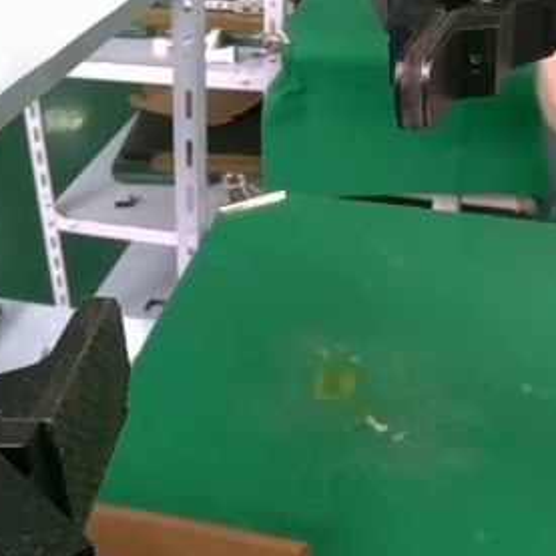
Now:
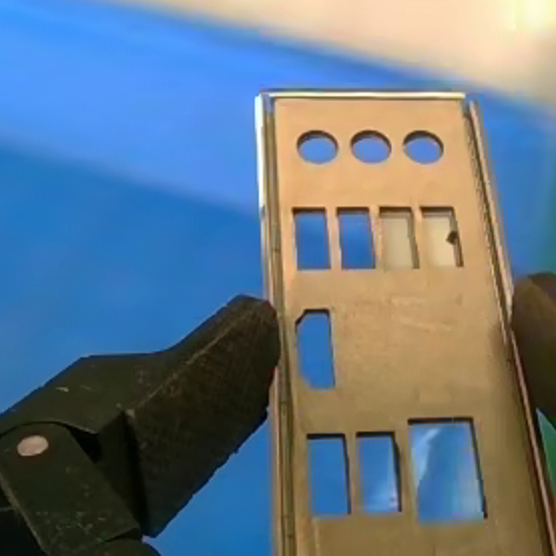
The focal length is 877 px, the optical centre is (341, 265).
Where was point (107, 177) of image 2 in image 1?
out of view
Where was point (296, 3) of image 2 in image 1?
out of view
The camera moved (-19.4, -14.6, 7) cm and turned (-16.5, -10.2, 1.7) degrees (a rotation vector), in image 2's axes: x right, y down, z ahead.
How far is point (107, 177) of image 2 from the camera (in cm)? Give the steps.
Same point in image 1: out of view, so can't triangulate
Depth ≈ 32.8 cm
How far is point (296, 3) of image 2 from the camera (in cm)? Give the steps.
Same point in image 1: out of view, so can't triangulate
Depth ≈ 40.3 cm
